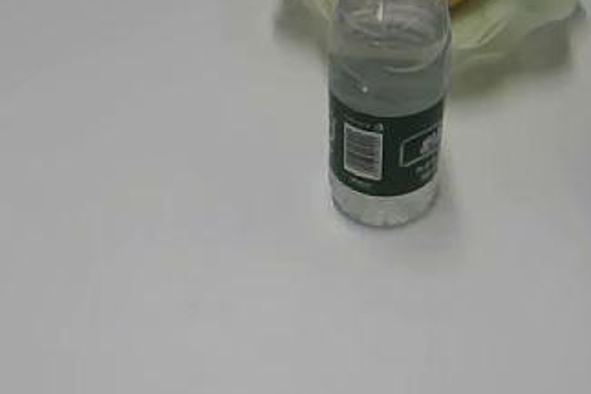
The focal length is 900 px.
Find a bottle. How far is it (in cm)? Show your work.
Position in the image: (390, 19)
Opposite edges: (330, 51), (449, 51)
Size in the image = 449 − 330 = 119 px
Real size ≈ 5.3 cm
Distance = focal length × real size ÷ size in the image = 900 × 5.3 ÷ 119 = 40.1 cm
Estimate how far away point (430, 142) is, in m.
0.43
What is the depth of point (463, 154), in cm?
51.1
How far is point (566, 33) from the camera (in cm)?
60.2
